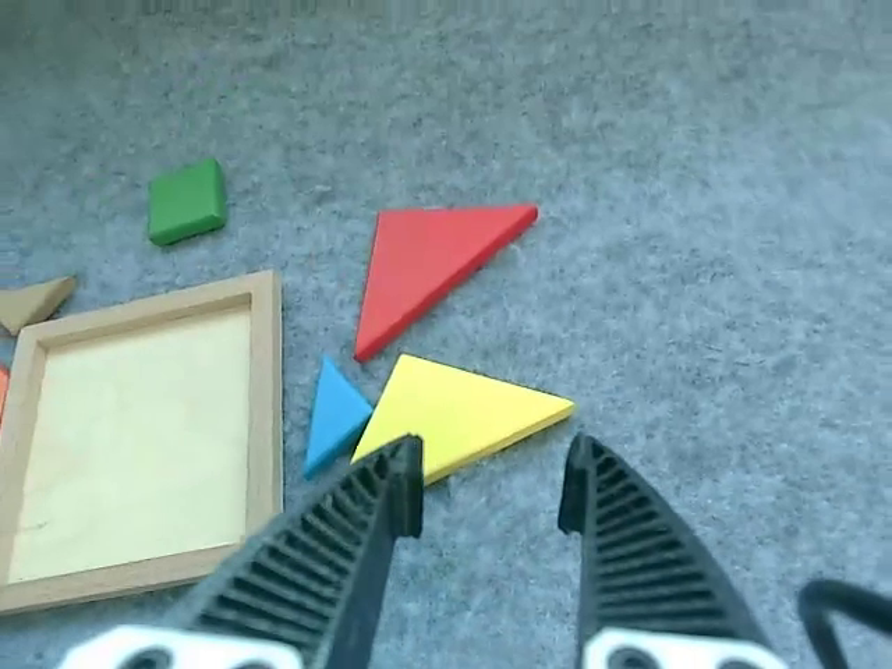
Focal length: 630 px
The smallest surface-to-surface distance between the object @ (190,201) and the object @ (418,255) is 0.075 meters.
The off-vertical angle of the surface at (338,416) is 89 deg.
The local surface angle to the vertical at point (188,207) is 89 deg.
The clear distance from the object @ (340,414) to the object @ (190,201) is 0.096 meters.
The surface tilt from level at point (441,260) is 2 deg.
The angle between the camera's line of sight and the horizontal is 60 deg.
